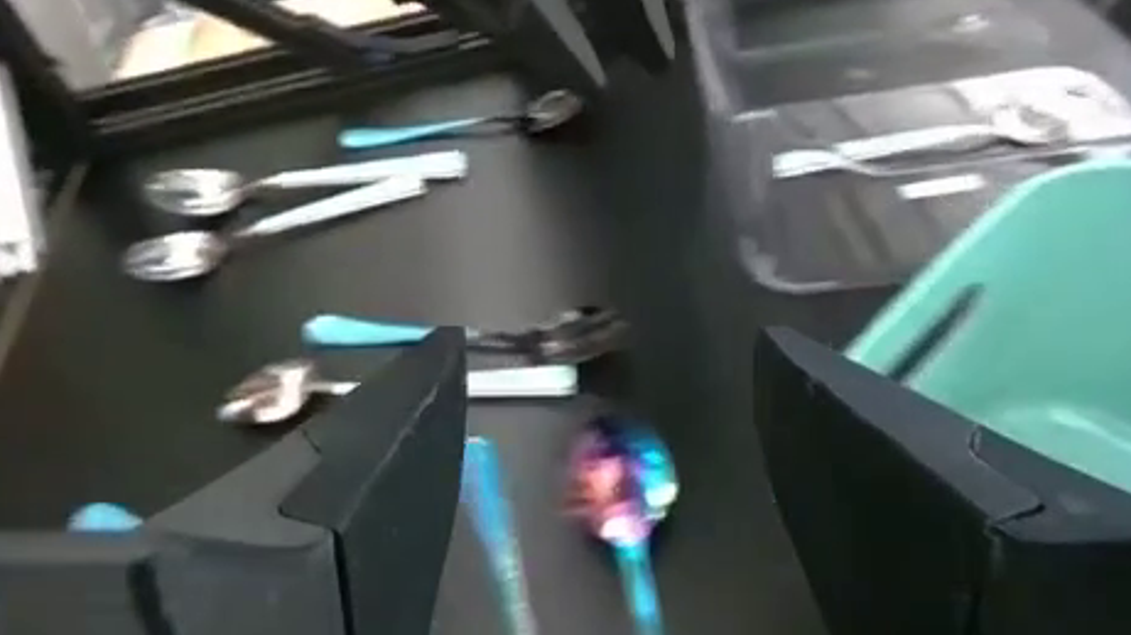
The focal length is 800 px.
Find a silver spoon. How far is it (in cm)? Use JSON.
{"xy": [172, 258], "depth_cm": 48.1}
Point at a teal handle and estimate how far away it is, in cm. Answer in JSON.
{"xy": [364, 138], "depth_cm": 54.1}
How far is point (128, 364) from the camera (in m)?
0.437
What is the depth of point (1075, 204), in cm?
26.7
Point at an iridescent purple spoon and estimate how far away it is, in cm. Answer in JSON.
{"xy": [619, 471], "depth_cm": 33.2}
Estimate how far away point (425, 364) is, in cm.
9.1
